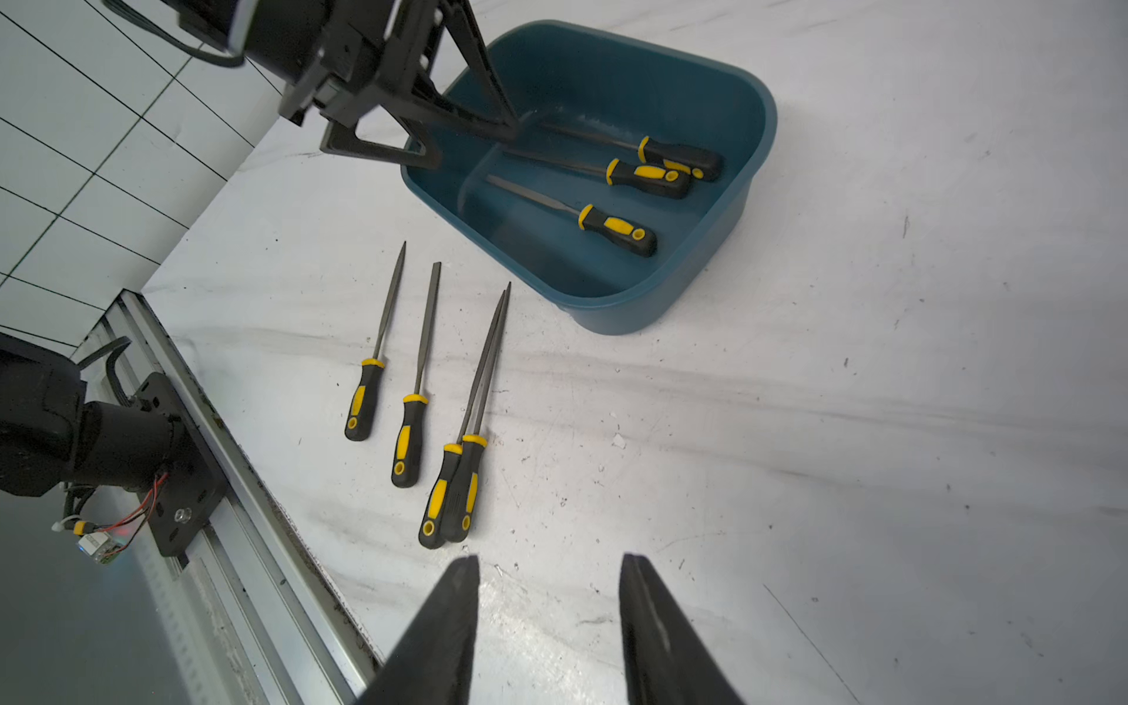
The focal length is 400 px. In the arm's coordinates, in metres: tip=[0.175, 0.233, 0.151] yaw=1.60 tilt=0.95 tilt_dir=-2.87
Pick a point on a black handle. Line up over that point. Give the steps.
Black handle: at (362, 412)
Going straight down, the gripper lands at: (637, 565)
Gap right in the image ≈ -0.198 m
Gap up in the image ≈ 0.095 m
Image right, in the arm's axes = (cos(yaw), sin(yaw)) = (cos(1.60), sin(1.60)) = (-0.029, 1.000)
Image up, in the arm's axes = (-sin(yaw), cos(yaw)) = (-1.000, -0.029)
Move = gap right × image right + gap up × image up = -0.198 × (-0.029, 1.000) + 0.095 × (-1.000, -0.029) = (-0.089, -0.201) m
Target = tip + move = (0.175, 0.233) + (-0.089, -0.201) = (0.086, 0.032) m
Distance to move = √((-0.089)² + (-0.201)²) = 0.220 m
Lined up to begin with (within 0.02 m)? 0.220 ≥ 0.02, so no
